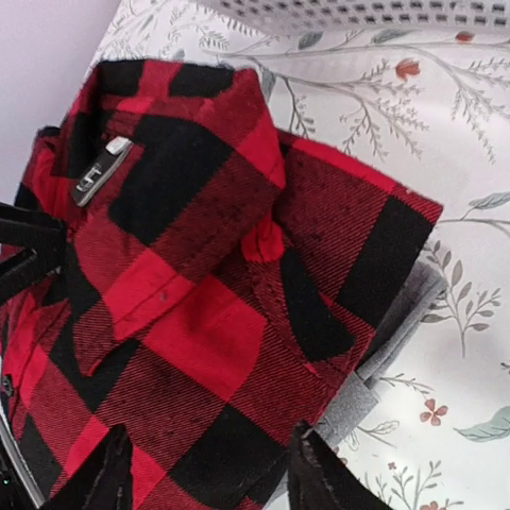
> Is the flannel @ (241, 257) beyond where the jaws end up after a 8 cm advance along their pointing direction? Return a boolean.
false
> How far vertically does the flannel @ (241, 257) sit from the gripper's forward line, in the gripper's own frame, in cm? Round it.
up 3 cm
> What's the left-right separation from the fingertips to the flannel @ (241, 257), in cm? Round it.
right 1 cm
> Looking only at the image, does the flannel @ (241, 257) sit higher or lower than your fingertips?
higher
